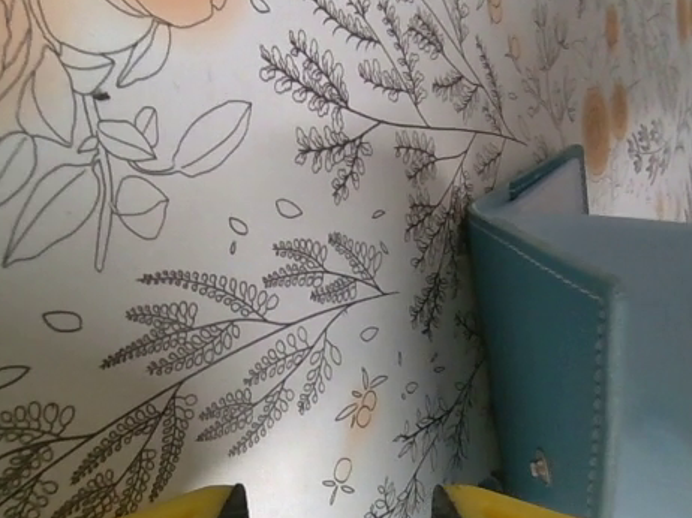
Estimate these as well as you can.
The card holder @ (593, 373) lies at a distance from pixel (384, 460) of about 53 mm.
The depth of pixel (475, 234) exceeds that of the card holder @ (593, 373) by 48 mm.
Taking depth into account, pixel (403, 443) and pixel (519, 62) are 131 mm apart.
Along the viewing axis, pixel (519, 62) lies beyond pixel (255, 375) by 93 mm.
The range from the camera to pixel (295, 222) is 115 mm.
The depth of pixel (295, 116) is 115 mm.
